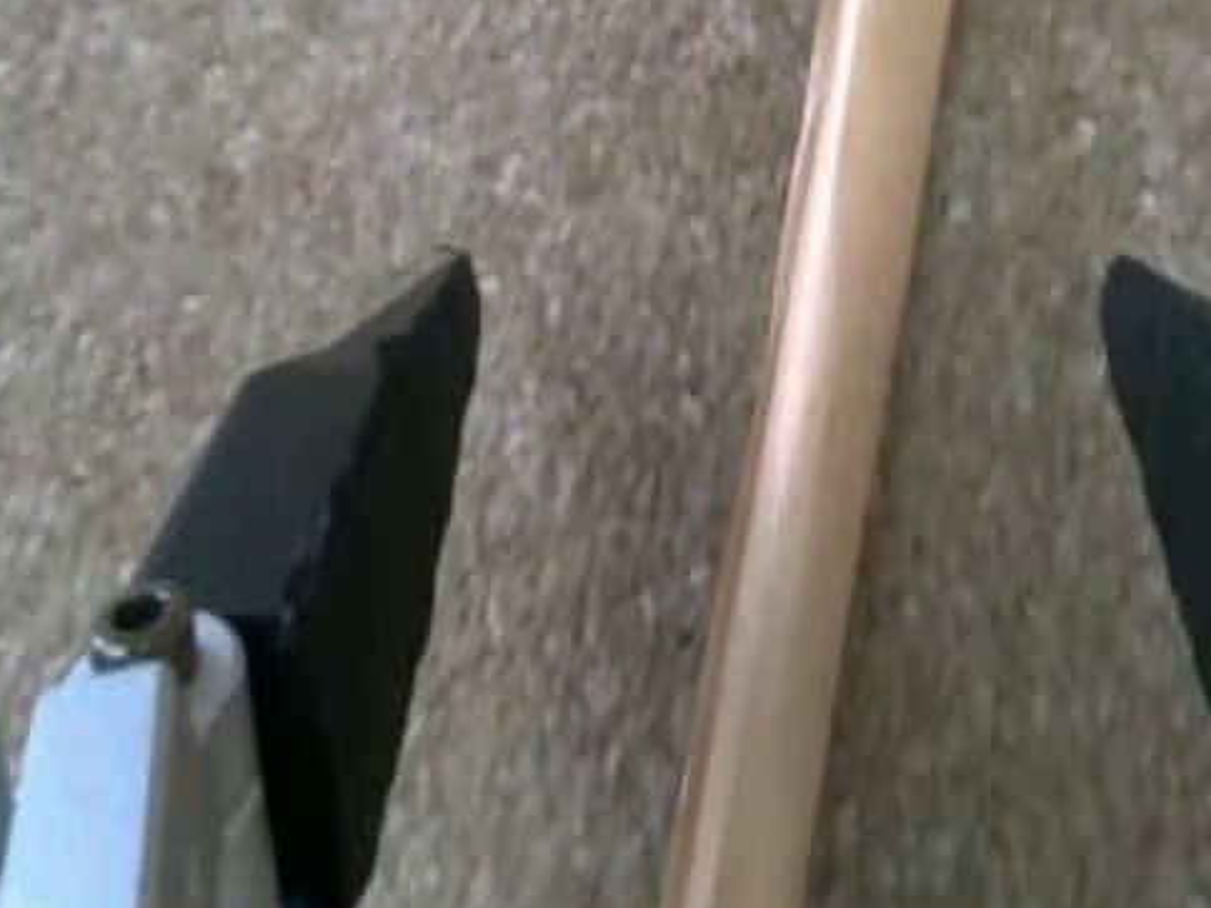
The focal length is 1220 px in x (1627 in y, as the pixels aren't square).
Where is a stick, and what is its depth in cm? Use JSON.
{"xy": [851, 208], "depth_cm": 13.3}
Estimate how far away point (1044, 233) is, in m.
0.133
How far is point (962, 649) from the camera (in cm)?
12.6
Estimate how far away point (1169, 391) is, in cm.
10.9
